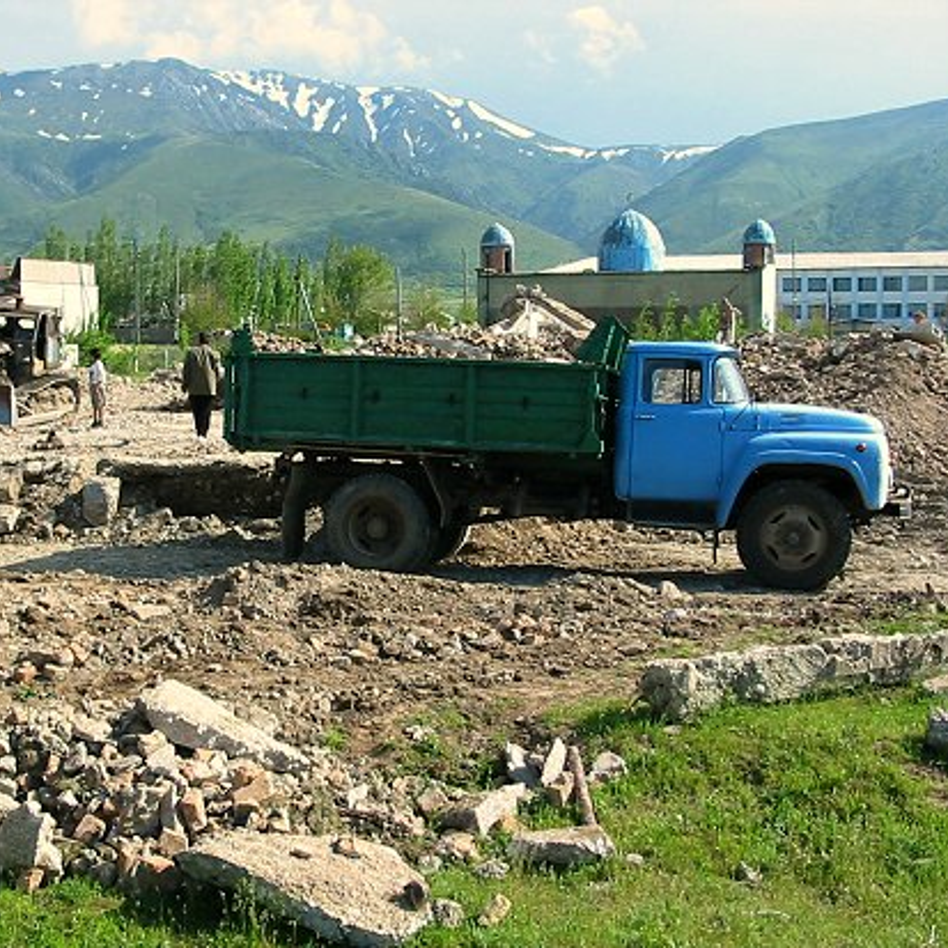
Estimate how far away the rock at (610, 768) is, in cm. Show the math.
Edges: (588, 769), (627, 769)
Real span ≈ 20.0 cm
Span in the image = 627 - 588 = 39 px
Focal length ≈ 1620 px
Depth = focal length × real span / span in the image = 1620 × 20.0 / 39 = 830.8 cm
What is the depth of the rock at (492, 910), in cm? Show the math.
Edges: (506, 895), (481, 926)
Real span ≈ 16.0 cm
Span in the image = √((506 - 481)² + (926 - 895)²) = 40 px
Depth = focal length × real span / span in the image = 1620 × 16.0 / 40 = 648.0 cm
